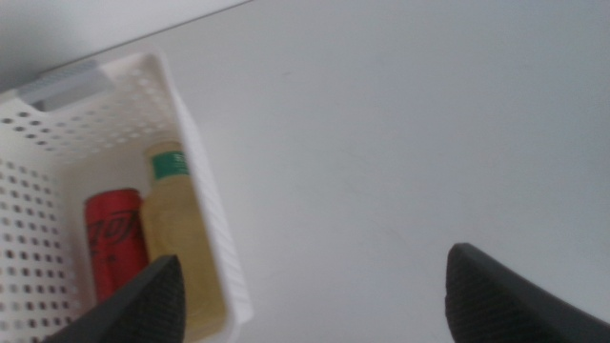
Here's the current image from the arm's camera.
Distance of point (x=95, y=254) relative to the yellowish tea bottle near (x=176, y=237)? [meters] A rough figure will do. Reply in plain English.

The distance separating the yellowish tea bottle near (x=176, y=237) and point (x=95, y=254) is roughly 0.08 m.

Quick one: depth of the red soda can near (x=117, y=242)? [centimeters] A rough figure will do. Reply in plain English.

The depth of the red soda can near (x=117, y=242) is 39 cm.

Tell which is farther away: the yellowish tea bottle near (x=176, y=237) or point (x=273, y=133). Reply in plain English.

Checking the yellowish tea bottle near (x=176, y=237) against point (x=273, y=133), the farther from the camera turns out to be point (x=273, y=133).

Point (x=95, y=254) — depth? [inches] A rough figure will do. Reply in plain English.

Measured from the camera, point (x=95, y=254) is 15 in away.

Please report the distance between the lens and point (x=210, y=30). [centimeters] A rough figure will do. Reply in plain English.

Looking through the camera, point (x=210, y=30) is about 56 cm away.

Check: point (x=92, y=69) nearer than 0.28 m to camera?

No

